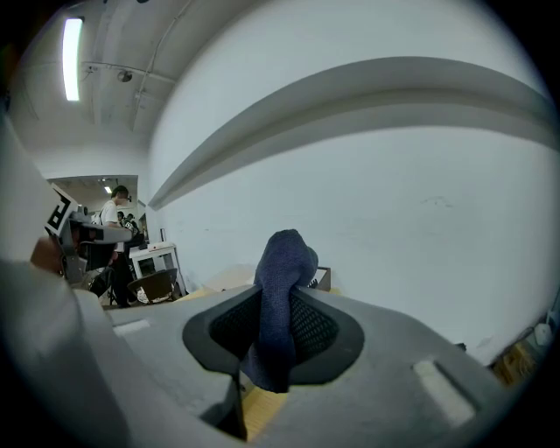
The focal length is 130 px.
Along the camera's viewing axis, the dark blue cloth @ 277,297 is 9.4 cm out.
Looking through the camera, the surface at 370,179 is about 36.0 cm away.
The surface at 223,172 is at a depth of 72.8 cm.
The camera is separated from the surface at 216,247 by 87.6 cm.
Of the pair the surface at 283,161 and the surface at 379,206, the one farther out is the surface at 283,161.
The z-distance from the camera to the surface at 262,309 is 9.4 cm.
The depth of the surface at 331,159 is 41.6 cm.
